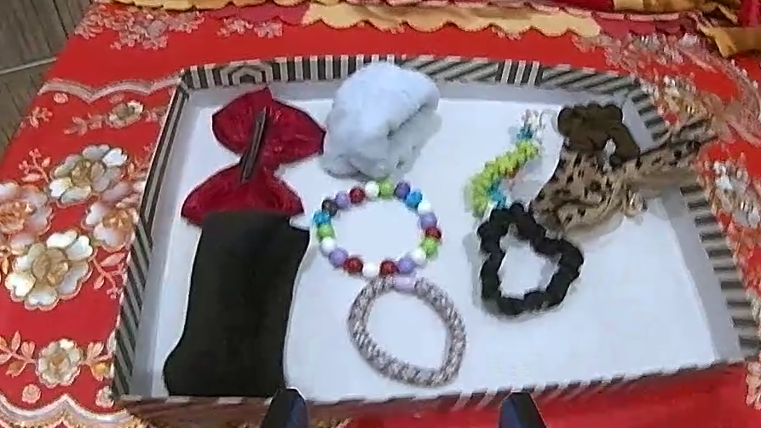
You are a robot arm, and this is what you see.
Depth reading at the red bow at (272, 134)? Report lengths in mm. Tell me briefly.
About 308 millimeters.
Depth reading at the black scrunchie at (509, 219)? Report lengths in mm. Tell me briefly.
About 281 millimeters.
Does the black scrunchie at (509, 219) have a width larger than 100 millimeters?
Nope.
